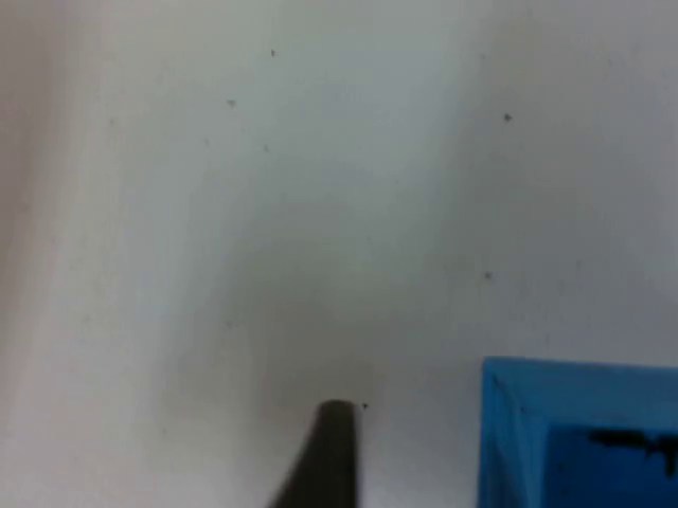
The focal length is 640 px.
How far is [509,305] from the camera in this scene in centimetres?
12.9

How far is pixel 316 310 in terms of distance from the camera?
132mm

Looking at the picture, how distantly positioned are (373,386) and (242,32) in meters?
0.076

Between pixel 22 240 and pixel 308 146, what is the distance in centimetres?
6.3

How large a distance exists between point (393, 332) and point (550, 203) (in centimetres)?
4.0

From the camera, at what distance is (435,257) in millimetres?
129

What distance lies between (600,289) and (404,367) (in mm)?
41

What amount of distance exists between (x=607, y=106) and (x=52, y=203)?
0.113 meters

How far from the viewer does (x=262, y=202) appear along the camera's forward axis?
5.17 inches

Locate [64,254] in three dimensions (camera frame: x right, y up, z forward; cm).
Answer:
(-5.6, 0.4, 13.5)

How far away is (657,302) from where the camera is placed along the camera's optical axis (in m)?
0.127

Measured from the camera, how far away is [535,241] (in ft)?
0.419

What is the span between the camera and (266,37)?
0.426 ft

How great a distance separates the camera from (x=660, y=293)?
12.7 centimetres

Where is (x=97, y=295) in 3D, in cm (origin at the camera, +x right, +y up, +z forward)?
(-4.9, -0.5, 13.4)

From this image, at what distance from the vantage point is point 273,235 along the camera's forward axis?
13.1 cm

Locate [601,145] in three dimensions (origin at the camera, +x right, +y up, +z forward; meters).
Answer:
(0.051, 0.025, 0.126)
